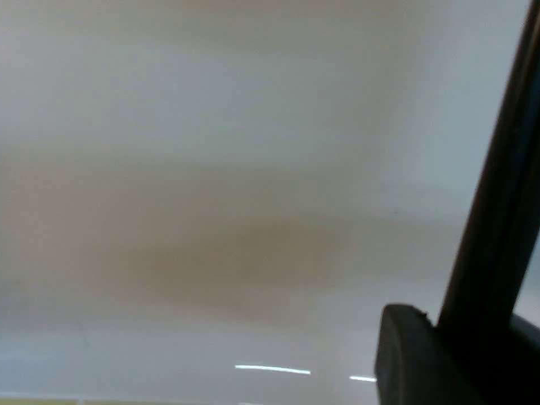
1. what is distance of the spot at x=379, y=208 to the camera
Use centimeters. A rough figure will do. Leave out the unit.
15
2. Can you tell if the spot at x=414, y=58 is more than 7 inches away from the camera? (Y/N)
N
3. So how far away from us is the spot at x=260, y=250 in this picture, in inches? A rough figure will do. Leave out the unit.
6
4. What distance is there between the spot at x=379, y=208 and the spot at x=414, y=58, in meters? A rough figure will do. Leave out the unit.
0.04
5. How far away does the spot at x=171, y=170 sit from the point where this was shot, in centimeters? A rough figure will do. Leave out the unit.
14
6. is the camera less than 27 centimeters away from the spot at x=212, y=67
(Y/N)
Y
